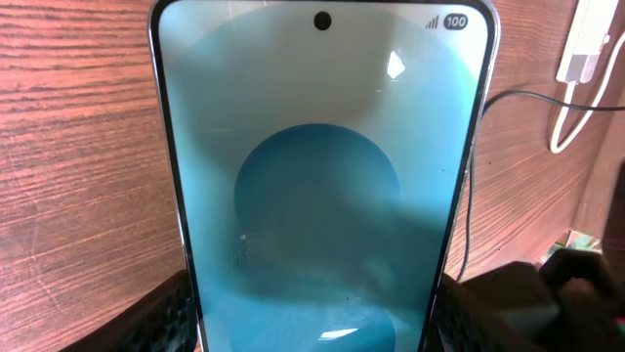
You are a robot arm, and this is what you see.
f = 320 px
**How much space is there between your fingertips and the phone at x=322, y=176 in m? Leave out the unit.**
0.039

